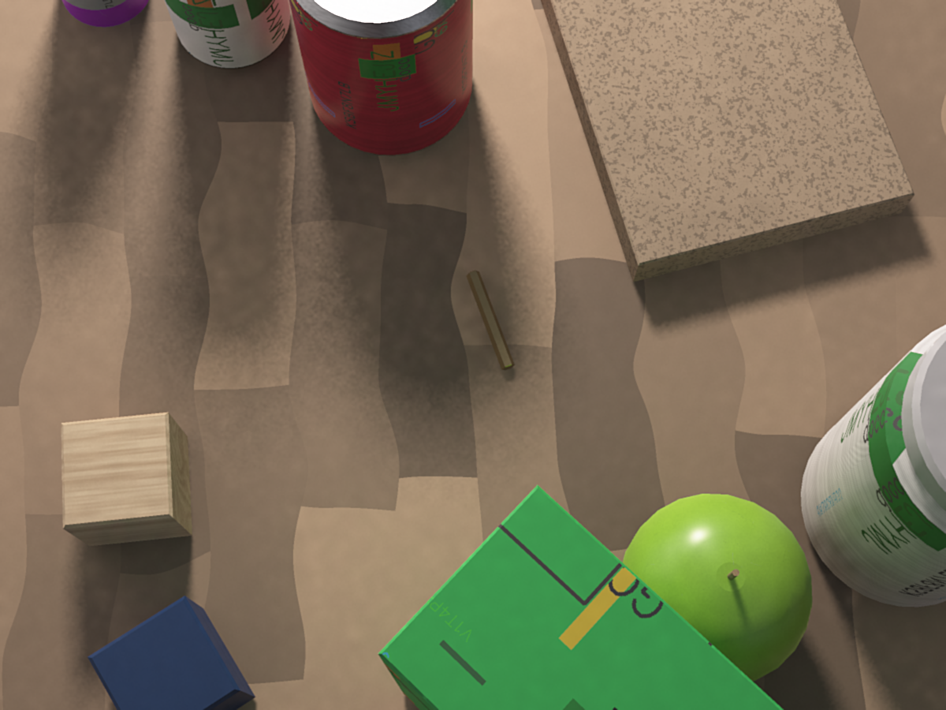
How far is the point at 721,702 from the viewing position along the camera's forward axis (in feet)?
1.26

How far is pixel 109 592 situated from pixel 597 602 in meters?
0.25

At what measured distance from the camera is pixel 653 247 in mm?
587

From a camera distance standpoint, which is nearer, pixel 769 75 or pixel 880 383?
pixel 880 383

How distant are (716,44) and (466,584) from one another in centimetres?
32.1

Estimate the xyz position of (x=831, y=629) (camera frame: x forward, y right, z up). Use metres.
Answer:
(0.561, 0.145, -0.111)

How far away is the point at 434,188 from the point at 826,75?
0.18 metres

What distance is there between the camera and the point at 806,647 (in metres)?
0.56

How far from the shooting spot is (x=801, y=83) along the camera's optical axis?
0.61m

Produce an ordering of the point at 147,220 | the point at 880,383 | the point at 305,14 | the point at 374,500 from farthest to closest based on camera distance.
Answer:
1. the point at 147,220
2. the point at 374,500
3. the point at 305,14
4. the point at 880,383

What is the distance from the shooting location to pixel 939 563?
1.559 feet

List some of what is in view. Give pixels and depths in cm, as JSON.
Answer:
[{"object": "block", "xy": [172, 664], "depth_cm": 51.4}]

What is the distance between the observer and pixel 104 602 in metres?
0.56

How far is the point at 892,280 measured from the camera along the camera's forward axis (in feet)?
1.99

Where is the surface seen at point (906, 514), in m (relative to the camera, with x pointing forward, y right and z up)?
(0.460, 0.144, -0.053)

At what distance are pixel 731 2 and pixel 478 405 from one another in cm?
21.6

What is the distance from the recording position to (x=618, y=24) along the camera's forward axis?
619 millimetres

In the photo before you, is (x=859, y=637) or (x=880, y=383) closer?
(x=880, y=383)
